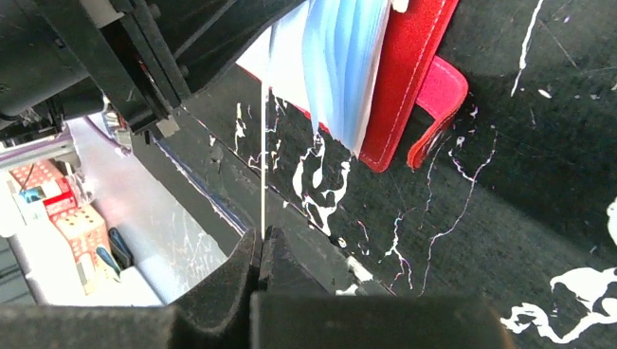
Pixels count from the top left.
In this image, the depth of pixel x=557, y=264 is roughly 16 cm.
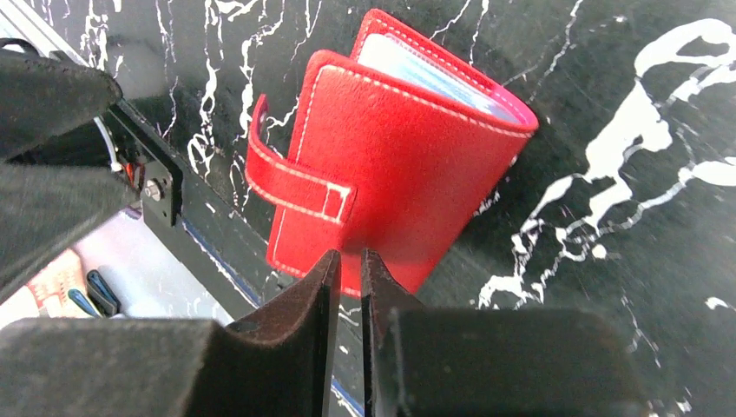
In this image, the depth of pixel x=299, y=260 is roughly 16 cm.
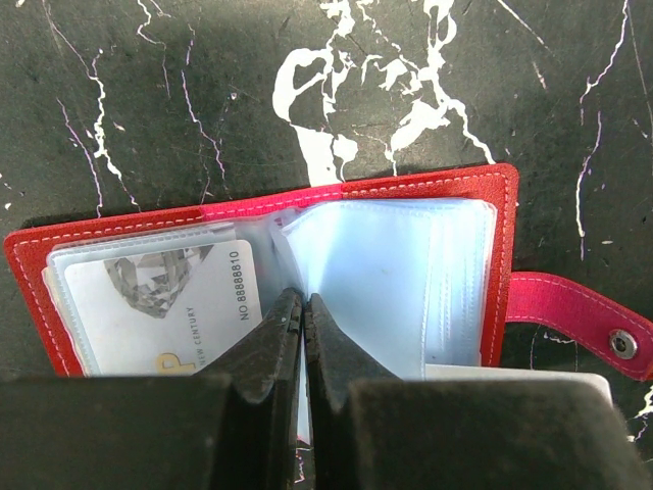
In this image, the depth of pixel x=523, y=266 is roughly 16 cm.
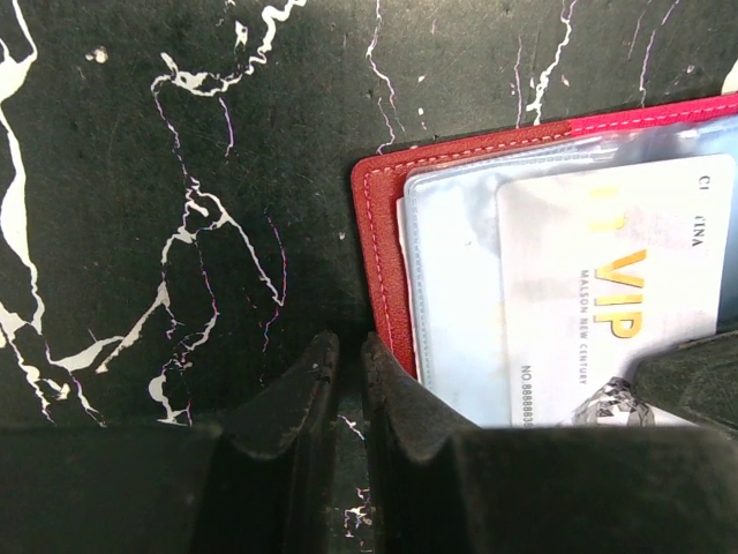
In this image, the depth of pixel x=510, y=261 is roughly 14 cm.
